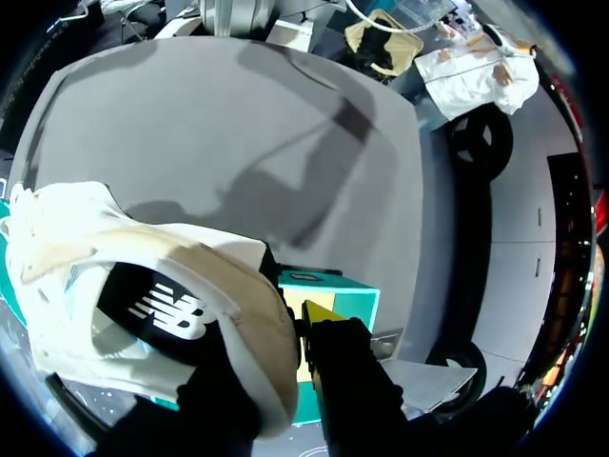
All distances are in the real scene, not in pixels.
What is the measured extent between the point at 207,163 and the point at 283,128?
18.2 cm

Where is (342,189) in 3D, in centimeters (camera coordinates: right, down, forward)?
(10.1, -8.7, 44.7)

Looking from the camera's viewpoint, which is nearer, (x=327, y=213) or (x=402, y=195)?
(x=327, y=213)

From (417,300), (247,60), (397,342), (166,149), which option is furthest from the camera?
(417,300)

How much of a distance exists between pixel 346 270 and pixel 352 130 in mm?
351

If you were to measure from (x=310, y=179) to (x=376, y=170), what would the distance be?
19.0cm

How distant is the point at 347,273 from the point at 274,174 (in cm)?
27.1

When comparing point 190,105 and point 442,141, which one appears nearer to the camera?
point 190,105

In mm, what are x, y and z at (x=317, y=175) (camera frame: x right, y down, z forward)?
(43, -114, 431)

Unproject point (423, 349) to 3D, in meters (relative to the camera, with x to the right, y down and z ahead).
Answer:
(1.334, 1.291, 1.529)

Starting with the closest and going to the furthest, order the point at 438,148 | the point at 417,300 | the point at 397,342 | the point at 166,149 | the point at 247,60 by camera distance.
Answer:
1. the point at 166,149
2. the point at 247,60
3. the point at 397,342
4. the point at 417,300
5. the point at 438,148

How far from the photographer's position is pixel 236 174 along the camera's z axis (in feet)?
1.25

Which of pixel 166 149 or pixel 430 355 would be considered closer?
pixel 166 149

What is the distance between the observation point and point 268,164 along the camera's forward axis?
15.73 inches

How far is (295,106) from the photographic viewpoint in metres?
0.42

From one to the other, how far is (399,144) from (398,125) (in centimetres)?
7.6

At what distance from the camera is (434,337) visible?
1.57 meters

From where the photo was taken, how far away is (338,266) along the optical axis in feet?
1.43

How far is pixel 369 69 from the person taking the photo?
3.913 feet

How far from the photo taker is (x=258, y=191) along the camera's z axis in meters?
0.39

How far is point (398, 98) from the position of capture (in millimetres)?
540

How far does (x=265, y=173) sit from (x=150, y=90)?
1.289 ft

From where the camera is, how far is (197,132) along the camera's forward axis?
35.6 cm
